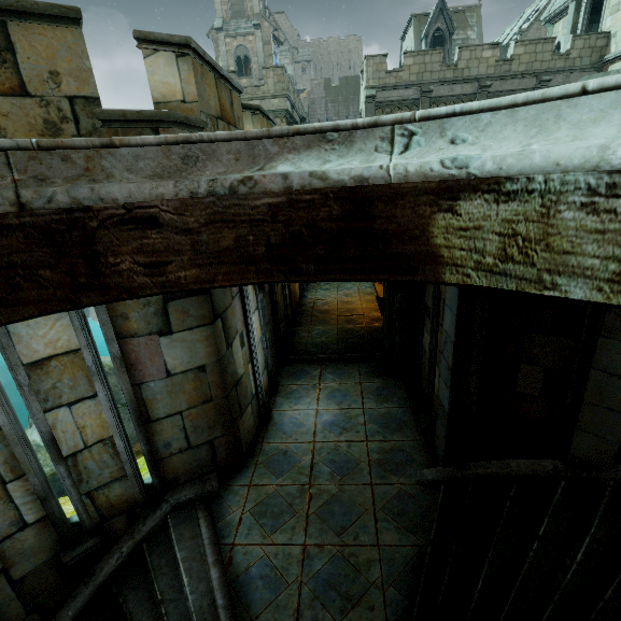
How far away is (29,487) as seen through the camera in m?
4.00

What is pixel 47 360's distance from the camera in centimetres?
387

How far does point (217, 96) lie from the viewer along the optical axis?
513cm

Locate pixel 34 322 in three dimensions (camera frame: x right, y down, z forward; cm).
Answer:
(-292, 13, 372)

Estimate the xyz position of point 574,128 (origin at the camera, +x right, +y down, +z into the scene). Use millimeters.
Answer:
(824, -566, 1076)

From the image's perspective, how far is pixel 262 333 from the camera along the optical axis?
6.95 meters

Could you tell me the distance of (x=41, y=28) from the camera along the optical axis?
10.6 ft

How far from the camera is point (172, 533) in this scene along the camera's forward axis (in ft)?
15.0

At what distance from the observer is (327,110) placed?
39.8 meters

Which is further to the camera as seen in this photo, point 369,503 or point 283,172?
point 369,503

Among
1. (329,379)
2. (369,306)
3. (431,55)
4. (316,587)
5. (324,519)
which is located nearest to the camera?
(316,587)

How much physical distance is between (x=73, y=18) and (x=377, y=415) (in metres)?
6.71

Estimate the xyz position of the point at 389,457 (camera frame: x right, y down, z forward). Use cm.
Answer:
(130, 244, 557)

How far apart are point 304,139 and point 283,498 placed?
16.3 ft

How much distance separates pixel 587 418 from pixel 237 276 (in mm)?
3914

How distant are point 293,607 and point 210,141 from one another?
179 inches

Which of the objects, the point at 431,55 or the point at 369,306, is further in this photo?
the point at 431,55

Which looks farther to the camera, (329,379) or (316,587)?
(329,379)

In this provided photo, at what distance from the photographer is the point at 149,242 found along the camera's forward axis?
5.13ft

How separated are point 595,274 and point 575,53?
26.5 meters

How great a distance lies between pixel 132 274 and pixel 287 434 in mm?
5361

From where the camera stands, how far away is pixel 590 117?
1.05m

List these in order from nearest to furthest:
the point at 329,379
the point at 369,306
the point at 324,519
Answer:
the point at 324,519 < the point at 329,379 < the point at 369,306
